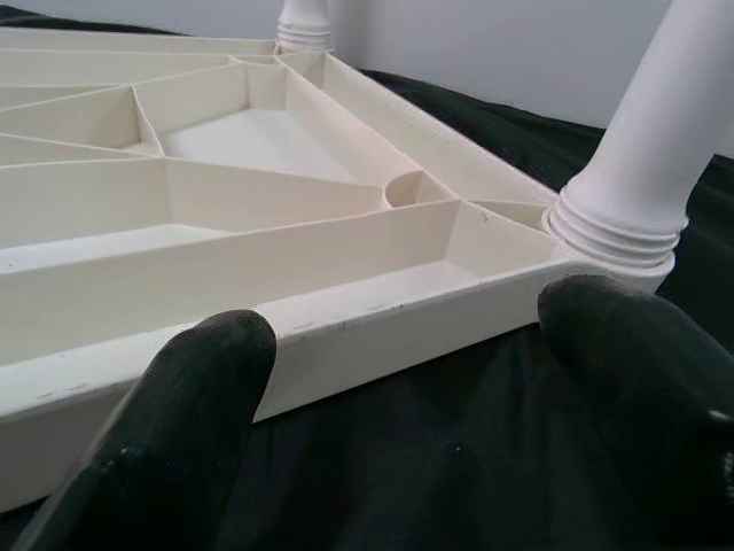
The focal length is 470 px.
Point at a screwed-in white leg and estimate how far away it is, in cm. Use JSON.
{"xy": [304, 29], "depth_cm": 38.7}
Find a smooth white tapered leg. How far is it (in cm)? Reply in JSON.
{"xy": [621, 212], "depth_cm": 18.2}
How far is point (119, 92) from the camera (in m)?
0.236
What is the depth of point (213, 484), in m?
0.067
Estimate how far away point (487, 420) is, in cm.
15.6
